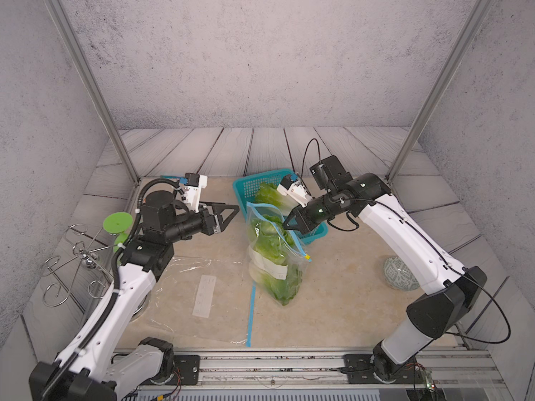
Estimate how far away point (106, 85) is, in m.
0.944
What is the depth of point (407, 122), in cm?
105.9
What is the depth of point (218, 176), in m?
1.265
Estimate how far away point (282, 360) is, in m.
0.773
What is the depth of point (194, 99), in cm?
99.2
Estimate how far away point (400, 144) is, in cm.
113.7
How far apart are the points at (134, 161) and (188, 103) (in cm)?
39.8
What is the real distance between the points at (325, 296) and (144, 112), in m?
0.924
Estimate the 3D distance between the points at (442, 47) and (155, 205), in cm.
99.0
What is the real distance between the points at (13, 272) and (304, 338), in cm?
77.2
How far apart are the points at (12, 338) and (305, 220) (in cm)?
72.6
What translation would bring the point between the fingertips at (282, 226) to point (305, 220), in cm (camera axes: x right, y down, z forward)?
4.0, -2.5, -9.6
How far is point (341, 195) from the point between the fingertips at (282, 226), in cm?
23.5
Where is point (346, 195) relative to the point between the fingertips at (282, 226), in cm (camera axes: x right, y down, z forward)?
9.6, -8.3, -21.1
